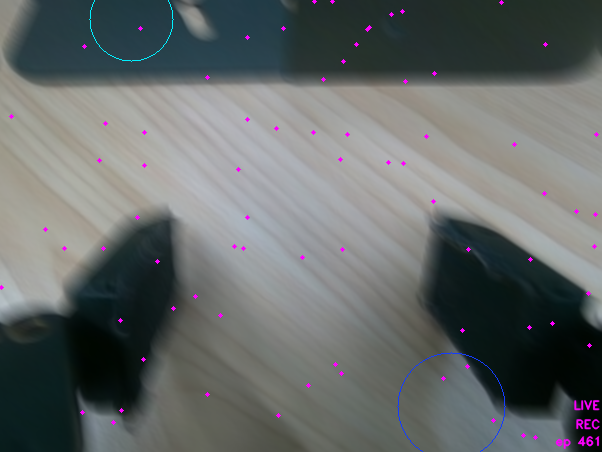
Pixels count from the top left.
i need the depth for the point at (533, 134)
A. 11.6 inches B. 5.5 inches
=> B
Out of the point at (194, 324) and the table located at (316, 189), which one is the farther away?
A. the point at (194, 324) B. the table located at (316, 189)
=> B
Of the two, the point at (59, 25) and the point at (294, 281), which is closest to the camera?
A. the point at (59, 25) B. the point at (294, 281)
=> B
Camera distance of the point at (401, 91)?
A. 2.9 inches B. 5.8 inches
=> B
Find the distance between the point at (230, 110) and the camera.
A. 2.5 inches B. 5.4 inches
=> B
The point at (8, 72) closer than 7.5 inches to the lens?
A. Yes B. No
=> A
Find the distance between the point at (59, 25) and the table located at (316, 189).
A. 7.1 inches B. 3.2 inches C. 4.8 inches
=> C
